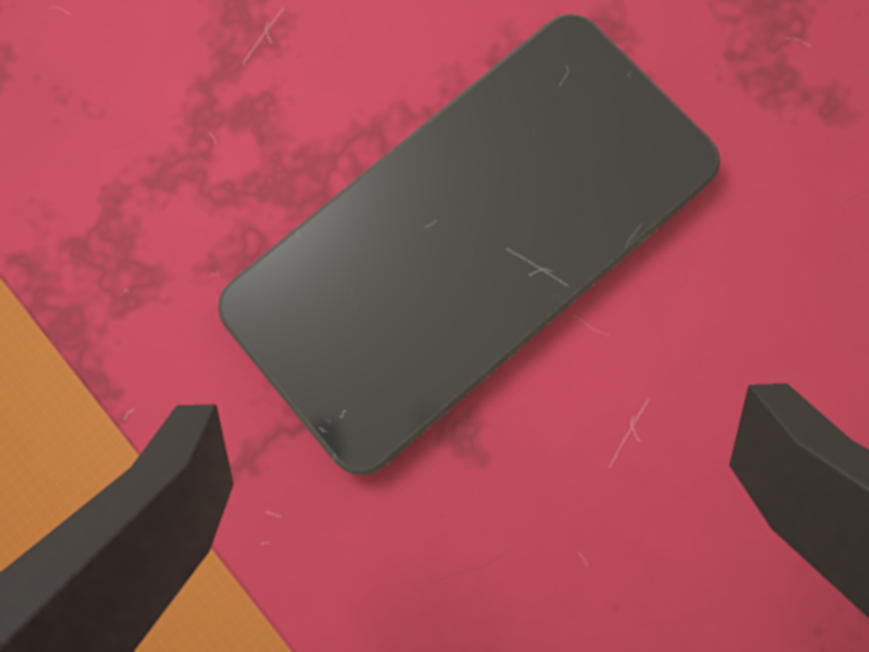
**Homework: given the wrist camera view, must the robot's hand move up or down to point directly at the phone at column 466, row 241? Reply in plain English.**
In the camera picture, the jaws need to travel toward the phone at column 466, row 241 by going up.

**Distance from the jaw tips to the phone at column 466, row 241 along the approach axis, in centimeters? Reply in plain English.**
The forward offset of the phone at column 466, row 241 from the gripper's fingertips along the tool axis is 8.3 cm.

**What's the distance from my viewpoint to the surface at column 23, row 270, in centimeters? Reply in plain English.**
Looking through the camera, the surface at column 23, row 270 is about 21.3 cm away.

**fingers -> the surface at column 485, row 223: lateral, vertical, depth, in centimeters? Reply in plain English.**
Along the gripper's own axes, the surface at column 485, row 223 is offset from the fingertips by 0.8 cm to the right, 1.7 cm up and 8.6 cm forward.

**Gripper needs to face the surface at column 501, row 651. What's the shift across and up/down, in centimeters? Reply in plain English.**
The lateral and vertical move bringing the gripper in line with the surface at column 501, row 651 is 1.0 cm to the right and 9.0 cm down.

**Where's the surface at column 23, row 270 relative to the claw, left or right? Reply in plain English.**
To line up with the surface at column 23, row 270, the gripper must shift left.

